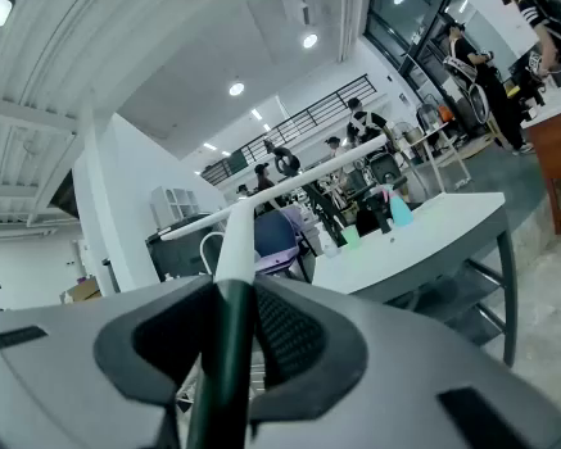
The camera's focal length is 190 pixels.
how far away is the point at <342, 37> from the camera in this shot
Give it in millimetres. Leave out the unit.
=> 4076
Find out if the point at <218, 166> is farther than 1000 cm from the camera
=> no
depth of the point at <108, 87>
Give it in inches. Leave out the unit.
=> 38.4
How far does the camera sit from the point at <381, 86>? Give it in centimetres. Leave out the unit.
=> 484.2
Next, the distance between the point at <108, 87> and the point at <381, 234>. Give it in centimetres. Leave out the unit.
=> 225.9
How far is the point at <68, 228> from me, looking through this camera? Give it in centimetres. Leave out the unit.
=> 279.8
